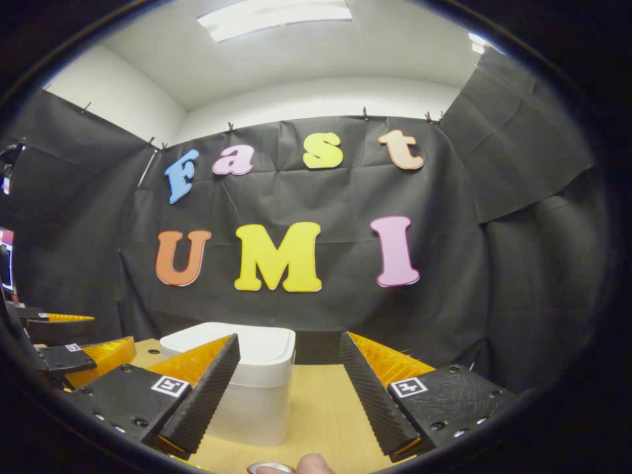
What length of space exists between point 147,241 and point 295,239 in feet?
2.69

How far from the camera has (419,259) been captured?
72.9 cm

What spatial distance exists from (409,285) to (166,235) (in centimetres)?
113.3

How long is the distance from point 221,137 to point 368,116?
89.0 cm

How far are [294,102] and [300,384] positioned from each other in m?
2.09

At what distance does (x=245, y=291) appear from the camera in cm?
77.6

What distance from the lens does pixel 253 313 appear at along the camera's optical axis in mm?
743

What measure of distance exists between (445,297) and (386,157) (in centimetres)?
73.7

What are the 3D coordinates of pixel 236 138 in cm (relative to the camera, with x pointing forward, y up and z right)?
(105.5, 67.2, -45.2)

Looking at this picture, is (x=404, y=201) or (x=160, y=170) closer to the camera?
(x=404, y=201)

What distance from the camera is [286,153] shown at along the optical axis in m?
0.97

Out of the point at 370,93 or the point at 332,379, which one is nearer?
the point at 332,379

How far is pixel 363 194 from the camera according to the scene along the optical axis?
85.5cm

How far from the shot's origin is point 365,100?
1.33m

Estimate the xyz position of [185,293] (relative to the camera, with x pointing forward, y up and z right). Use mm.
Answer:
(767, -286, -575)

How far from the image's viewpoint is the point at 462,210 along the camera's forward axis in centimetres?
74.7

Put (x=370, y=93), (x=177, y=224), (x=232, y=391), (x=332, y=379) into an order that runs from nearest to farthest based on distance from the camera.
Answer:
(x=232, y=391) → (x=332, y=379) → (x=177, y=224) → (x=370, y=93)

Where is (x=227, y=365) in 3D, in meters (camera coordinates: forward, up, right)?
(0.106, -0.098, -0.057)

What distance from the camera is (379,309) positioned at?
0.70 meters

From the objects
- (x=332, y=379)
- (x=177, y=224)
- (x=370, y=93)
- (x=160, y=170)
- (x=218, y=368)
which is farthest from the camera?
(x=370, y=93)

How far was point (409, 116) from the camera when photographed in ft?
3.17

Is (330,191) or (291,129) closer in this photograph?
(330,191)

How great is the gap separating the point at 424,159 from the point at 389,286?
2.191ft
